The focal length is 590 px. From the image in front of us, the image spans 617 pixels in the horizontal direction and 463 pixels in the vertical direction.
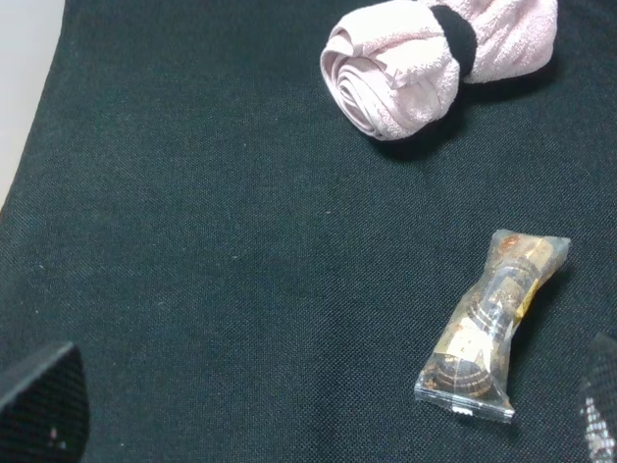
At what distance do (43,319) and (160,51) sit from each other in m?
0.252

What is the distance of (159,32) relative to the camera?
529 millimetres

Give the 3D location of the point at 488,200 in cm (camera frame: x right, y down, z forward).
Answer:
(13.0, -2.2, 43.2)

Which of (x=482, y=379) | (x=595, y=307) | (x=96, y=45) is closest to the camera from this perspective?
(x=482, y=379)

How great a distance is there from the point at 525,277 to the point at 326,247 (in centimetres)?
13.0

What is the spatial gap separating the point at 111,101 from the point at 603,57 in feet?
1.358

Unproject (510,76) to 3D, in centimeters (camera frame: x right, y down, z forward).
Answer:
(15.9, -12.2, 47.1)

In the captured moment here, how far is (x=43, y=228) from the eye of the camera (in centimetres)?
42.1

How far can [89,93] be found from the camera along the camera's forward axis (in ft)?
1.608

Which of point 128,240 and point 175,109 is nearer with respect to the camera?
point 128,240

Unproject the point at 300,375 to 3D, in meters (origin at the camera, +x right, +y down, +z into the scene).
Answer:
(-0.005, 0.088, 0.364)

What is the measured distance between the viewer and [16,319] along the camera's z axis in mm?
385

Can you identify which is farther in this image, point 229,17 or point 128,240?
point 229,17

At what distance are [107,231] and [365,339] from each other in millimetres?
195

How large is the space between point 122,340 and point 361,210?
0.603ft

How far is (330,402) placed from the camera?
355 mm

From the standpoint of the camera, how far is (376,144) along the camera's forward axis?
461 mm

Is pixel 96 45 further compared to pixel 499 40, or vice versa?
pixel 96 45

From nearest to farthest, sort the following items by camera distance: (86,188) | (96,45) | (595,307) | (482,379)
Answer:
(482,379)
(595,307)
(86,188)
(96,45)

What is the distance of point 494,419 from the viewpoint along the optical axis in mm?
328

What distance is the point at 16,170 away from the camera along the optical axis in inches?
17.67

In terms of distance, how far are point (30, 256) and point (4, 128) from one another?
4.85 inches

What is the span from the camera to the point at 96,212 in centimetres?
42.8
